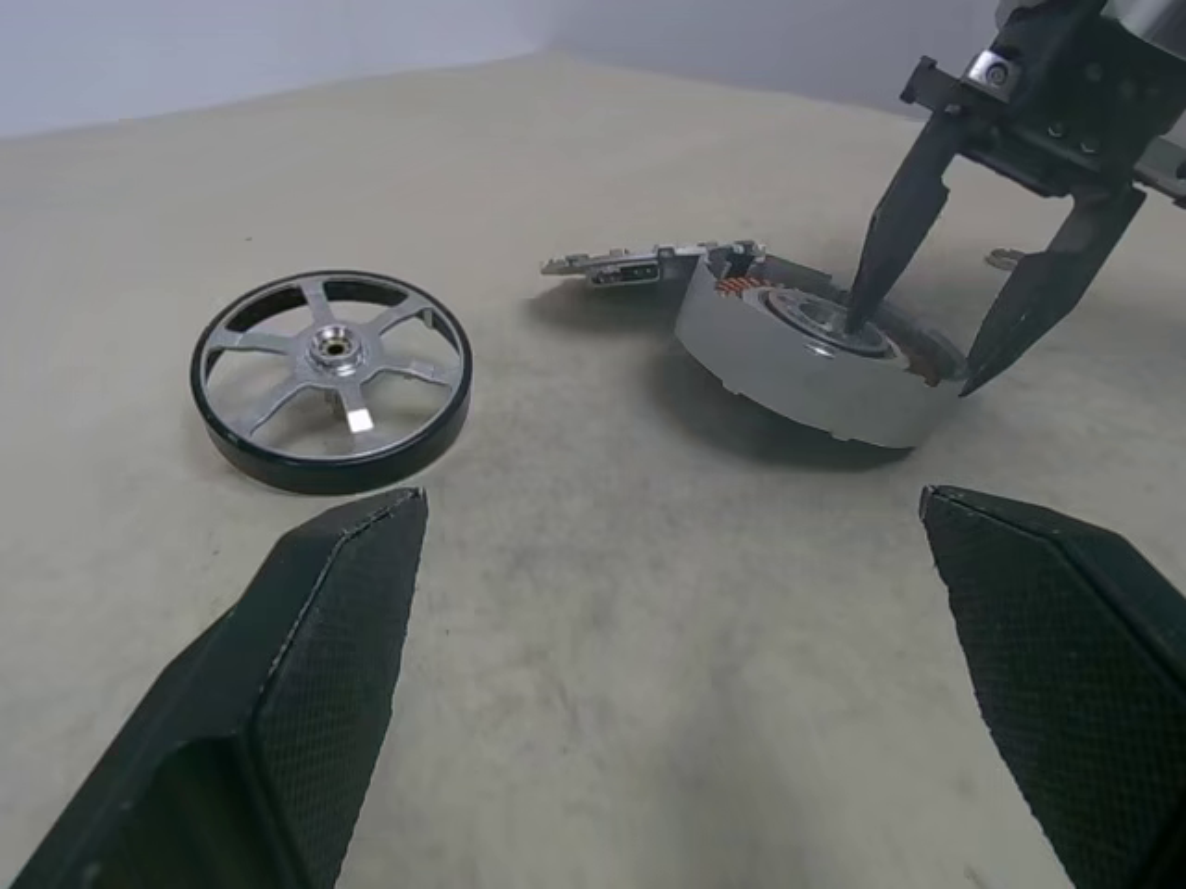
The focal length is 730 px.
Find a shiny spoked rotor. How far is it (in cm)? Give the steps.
Location: (340, 350)
Edges: (191, 382), (469, 382)
Size in the image = 469 - 191 = 278 px
Physical size ≈ 7.9 cm
Distance from the camera = focal length * physical size / size in the image = 730 * 7.9 / 278 = 20.7 cm
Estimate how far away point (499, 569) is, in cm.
19.0
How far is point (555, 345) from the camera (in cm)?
27.6
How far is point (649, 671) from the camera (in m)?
0.166
